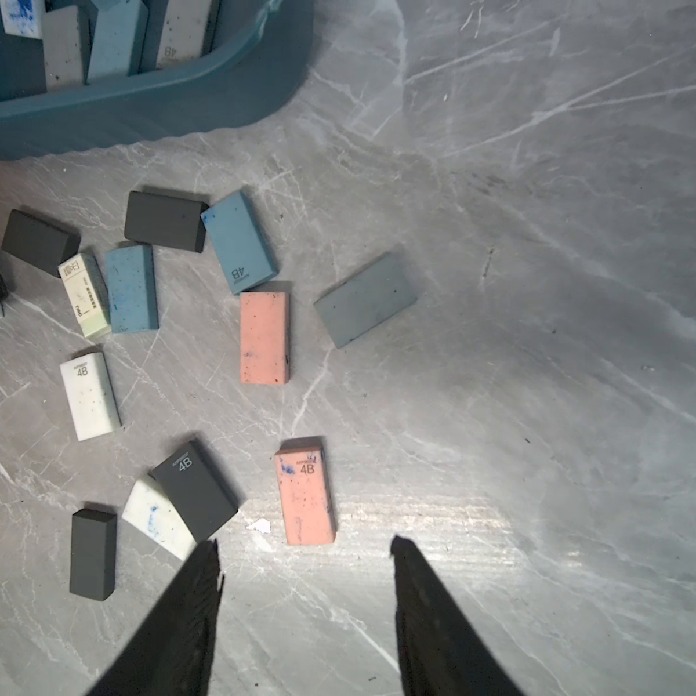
Q1. As seen from the wrist camera, should the pink eraser seen at [262, 305] be pushed left or right so that it lines up with the gripper?
A1. Right

Q2. With the black eraser seen at [34, 240] held still, would the gripper need to move right to line up with it? (Y/N)
A2. N

Q3. Across the image, toward the dark grey eraser seen at [92, 523], which way does the pink eraser seen at [262, 305] need to go? Left or right?
A3. Left

Q4. Taking the black eraser seen at [34, 240] as the starting point, is the dark grey eraser seen at [92, 523] up or down in the frame?
A4. Down

